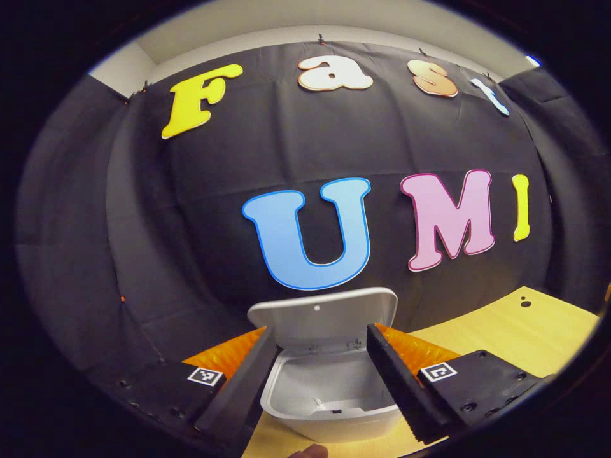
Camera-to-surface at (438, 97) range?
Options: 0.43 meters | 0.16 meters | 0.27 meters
0.43 meters
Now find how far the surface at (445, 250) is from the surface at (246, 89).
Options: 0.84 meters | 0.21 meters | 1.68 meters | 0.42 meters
0.84 meters
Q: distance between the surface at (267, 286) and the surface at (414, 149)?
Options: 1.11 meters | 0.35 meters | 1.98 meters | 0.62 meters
0.62 meters
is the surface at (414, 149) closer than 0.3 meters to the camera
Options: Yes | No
No
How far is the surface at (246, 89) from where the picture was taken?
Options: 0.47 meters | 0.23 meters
0.47 meters
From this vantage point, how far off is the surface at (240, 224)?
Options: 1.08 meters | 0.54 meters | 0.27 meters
0.54 meters
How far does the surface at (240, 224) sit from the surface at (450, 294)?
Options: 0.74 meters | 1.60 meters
0.74 meters
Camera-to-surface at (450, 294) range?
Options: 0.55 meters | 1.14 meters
0.55 meters
